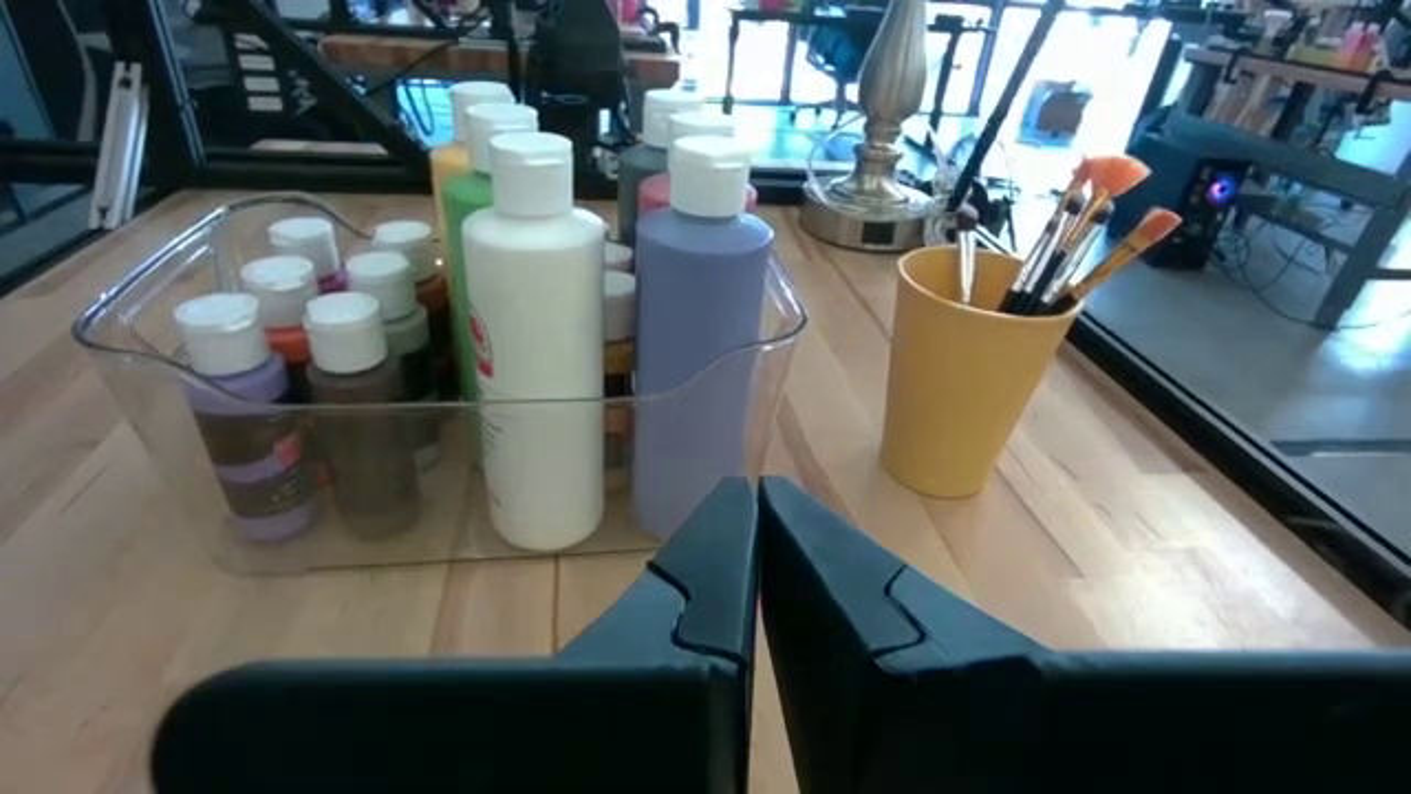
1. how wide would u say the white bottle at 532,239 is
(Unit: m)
approx. 0.044 m
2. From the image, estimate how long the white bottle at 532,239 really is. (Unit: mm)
approx. 162 mm
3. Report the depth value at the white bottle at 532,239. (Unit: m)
approx. 0.229 m
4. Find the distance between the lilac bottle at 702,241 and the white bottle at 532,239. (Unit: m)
approx. 0.056 m
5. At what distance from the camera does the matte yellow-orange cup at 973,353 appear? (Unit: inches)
approx. 11.9 in
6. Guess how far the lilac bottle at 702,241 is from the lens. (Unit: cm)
approx. 24.3 cm
